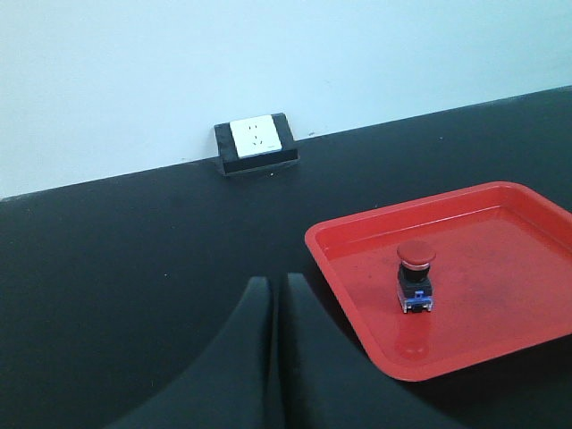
<question>what is distance between the tray near (501, 274) and the red mushroom-cap switch near (416, 252)
[inches] Return JSON.</question>
<answer>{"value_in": 5.5}</answer>
<question>How far should the jaws open to grab the red mushroom-cap switch near (416, 252)? [inches] Return JSON.</question>
<answer>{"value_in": 1.3}</answer>
<question>What's the range from the camera to the red mushroom-cap switch near (416, 252)? [inches] Return JSON.</question>
<answer>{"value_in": 17.9}</answer>
